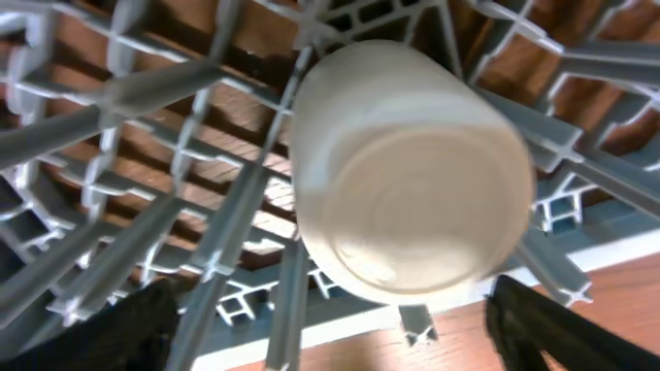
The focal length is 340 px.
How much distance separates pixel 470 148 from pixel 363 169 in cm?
2.7

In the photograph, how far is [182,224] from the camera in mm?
207

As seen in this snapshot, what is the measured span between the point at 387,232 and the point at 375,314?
0.125 m

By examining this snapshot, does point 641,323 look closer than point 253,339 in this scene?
No

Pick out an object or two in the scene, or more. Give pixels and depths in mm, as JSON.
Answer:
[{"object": "small pale cup", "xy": [414, 169], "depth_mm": 84}]

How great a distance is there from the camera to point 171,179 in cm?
19.2

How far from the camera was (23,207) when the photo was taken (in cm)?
18.3

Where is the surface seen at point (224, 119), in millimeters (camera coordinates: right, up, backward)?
(-54, 34, -175)

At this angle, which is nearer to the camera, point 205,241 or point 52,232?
point 205,241

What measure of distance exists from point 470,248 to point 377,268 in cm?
2.6

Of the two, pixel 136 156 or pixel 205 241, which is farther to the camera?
pixel 136 156

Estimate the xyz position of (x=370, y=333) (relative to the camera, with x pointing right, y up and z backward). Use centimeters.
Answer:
(3.2, -11.0, -24.4)

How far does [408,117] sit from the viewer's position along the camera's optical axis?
81 mm

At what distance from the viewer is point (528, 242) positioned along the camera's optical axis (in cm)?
12.6

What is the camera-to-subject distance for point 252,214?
13.9cm

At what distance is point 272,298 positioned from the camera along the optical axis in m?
0.213

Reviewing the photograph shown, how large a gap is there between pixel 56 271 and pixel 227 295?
87 mm

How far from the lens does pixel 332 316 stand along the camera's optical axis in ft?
0.657
